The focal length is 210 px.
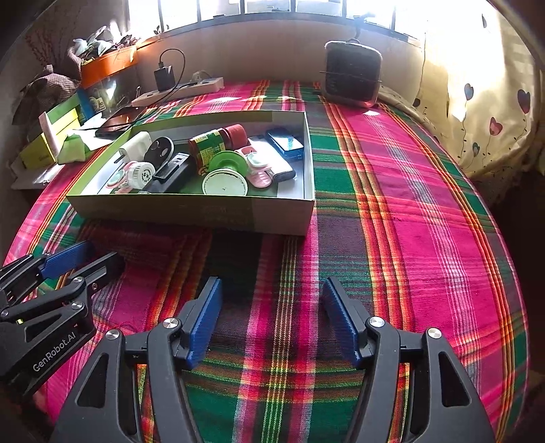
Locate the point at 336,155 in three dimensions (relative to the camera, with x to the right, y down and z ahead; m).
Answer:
(0.074, -0.082, 0.217)

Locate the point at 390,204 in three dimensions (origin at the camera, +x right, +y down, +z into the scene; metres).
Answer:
(0.109, -0.022, 0.169)

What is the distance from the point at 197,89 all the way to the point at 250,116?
0.313m

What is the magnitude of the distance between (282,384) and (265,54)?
0.667 meters

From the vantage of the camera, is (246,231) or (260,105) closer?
(246,231)

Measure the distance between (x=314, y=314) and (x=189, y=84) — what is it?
539 millimetres

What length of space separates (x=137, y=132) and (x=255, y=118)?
0.568ft

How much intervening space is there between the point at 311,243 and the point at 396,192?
11.2 centimetres

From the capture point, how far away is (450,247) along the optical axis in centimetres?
13.7

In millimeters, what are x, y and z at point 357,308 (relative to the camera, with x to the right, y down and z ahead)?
(38, 36, 83)

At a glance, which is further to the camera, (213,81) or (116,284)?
(213,81)

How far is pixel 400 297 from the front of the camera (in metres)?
0.116

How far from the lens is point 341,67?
0.944 ft

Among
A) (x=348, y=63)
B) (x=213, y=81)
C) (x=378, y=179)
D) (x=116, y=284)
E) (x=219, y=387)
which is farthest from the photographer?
(x=213, y=81)

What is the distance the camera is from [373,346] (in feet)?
0.208

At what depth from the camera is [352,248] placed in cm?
14.2

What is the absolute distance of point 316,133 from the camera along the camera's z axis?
0.821 feet

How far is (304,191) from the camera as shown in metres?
0.176

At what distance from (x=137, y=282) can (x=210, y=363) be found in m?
0.078

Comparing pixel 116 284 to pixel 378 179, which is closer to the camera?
pixel 116 284

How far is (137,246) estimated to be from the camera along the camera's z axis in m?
0.145

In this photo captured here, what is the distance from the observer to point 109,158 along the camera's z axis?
0.196m

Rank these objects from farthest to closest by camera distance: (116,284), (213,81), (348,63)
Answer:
(213,81), (348,63), (116,284)
